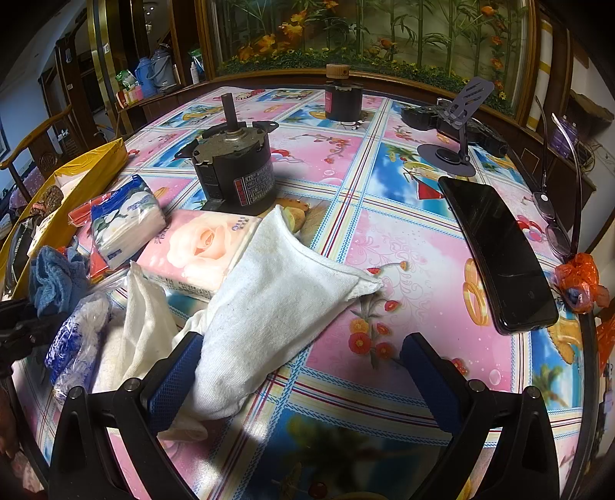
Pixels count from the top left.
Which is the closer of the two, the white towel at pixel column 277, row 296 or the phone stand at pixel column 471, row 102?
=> the white towel
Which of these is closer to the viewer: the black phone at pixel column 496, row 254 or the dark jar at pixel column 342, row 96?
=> the black phone
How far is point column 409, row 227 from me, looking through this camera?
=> 16.4 cm
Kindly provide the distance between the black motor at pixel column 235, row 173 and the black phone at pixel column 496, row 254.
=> 20.1 cm
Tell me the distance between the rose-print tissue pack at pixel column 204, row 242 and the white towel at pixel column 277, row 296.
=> 5.9 cm
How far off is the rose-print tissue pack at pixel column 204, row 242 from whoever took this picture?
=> 12.7 cm
